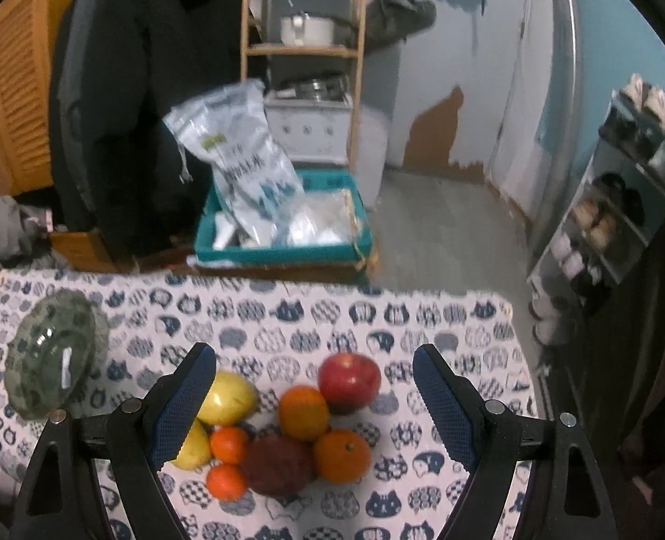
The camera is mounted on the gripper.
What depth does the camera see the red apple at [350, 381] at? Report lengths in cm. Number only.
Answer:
28.9
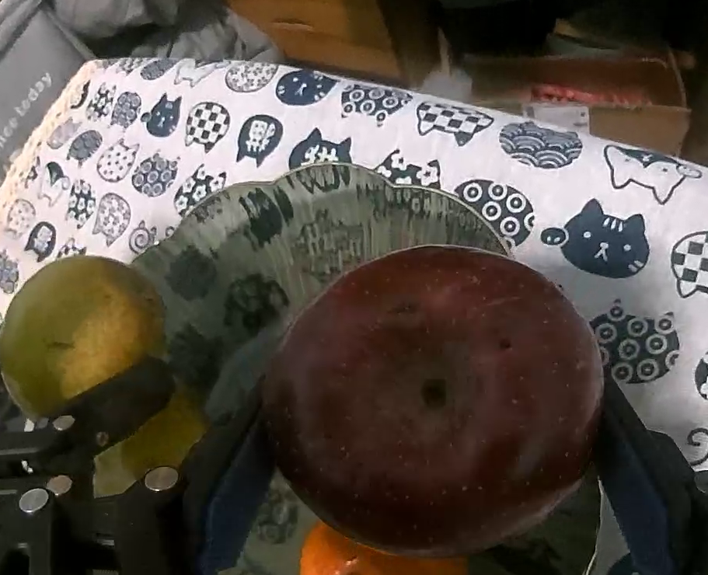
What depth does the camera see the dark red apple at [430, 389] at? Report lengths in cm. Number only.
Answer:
8.9
